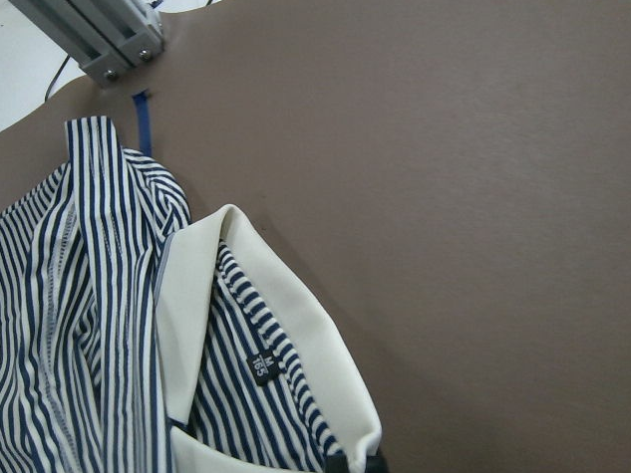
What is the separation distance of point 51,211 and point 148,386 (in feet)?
0.491

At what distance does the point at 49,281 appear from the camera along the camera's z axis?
0.899 ft

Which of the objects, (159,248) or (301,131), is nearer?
(159,248)

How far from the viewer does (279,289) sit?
21.4cm

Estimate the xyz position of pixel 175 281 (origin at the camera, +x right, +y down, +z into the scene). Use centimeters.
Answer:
(-7.0, 2.3, 23.2)

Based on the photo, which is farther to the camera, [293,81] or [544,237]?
[293,81]

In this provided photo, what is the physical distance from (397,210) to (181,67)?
21.8cm

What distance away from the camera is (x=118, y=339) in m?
0.229

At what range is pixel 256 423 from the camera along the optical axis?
0.203 metres

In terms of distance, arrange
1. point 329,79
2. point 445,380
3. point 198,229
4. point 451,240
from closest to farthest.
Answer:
1. point 445,380
2. point 451,240
3. point 198,229
4. point 329,79

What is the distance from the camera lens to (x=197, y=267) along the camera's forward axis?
9.14 inches

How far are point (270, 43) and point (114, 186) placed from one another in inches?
5.74

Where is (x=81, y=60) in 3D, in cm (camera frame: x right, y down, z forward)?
(-17.7, -13.4, 34.8)

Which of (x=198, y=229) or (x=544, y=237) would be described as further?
(x=198, y=229)

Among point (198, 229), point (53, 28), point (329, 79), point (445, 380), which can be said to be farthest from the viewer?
point (53, 28)

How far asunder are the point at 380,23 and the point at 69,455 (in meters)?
0.300

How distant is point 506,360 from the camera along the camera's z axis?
18.7 centimetres

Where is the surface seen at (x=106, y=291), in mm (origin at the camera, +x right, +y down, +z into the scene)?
(-111, 29, 244)

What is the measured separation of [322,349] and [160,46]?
283mm

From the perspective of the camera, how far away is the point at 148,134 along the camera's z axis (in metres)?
0.334

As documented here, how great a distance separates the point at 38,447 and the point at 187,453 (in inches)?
3.89

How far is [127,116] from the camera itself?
0.352m

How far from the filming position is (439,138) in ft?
0.791
